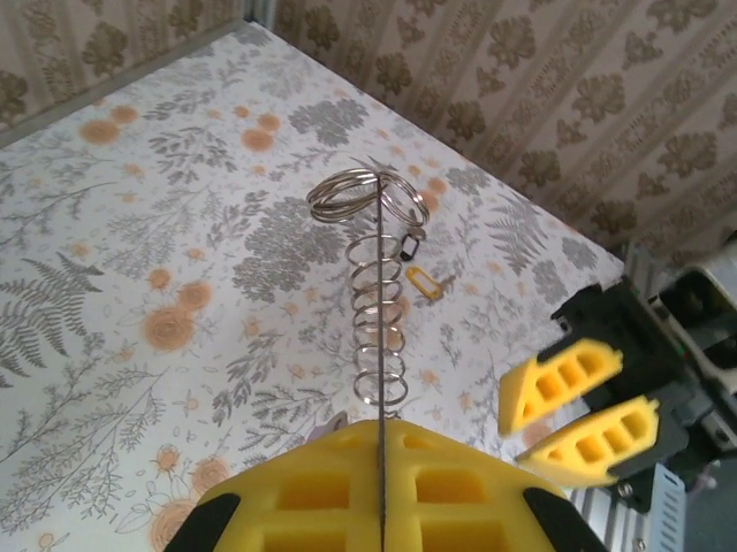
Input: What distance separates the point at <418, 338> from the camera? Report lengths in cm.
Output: about 50.7 cm
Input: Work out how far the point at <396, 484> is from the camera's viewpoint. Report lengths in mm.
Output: about 66 mm
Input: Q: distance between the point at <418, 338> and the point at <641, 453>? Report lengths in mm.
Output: about 319 mm
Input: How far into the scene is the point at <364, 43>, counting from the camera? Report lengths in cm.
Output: about 71.7 cm
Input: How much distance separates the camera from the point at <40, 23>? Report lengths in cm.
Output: about 47.4 cm
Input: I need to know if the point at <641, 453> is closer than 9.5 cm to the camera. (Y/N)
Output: N
